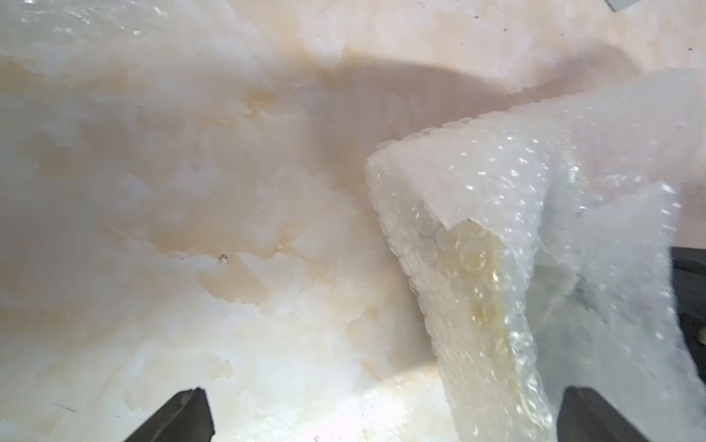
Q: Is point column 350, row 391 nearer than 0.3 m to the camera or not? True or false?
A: true
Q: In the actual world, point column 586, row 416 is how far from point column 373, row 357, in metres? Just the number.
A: 0.126
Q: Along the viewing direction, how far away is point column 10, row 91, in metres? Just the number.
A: 0.144
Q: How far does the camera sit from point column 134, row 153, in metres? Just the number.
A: 0.160
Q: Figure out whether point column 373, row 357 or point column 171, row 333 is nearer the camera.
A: point column 171, row 333
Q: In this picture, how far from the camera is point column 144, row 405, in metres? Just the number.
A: 0.160
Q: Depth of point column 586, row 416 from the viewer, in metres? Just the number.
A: 0.086
